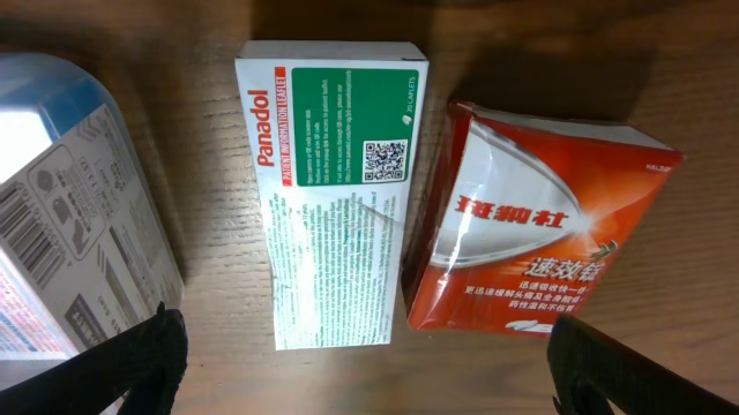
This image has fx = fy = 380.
### Quick sanity check: is the container located at (52,137) closer than 20 centimeters to the end effector tips? Answer yes or no.
Yes

### Q: in the gripper's own frame, how should the end effector translate to align with the Panadol box located at (333,197) in centimeters? Answer in a sentence.
Lining up the fingers on the Panadol box located at (333,197) means moving them 1.0 centimeters to the left and 2.5 centimeters up.

### Going 1.7 centimeters along the direction the fingers point: short of the Panadol box located at (333,197) still? Answer yes or no.
Yes

